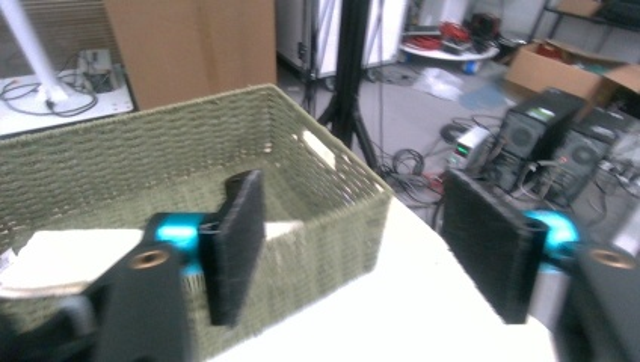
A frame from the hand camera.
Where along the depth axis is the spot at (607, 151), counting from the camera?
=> 124 cm
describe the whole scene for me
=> A greenish woven basket with some white material inside sits on a white surface, with black gripper fingers with bright blue parts in the foreground. Behind it is a cluttered workspace with a black stand, cardboard boxes, dark equipment and loose cables on a grey floor.
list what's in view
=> A woven basket on a white surface, black gripper fingers, cardboard boxes, a black stand, dark computer-like boxes and lots of cables.
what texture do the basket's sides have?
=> They have a woven, wicker-like texture.
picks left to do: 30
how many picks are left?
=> There are 30 picks left to do.
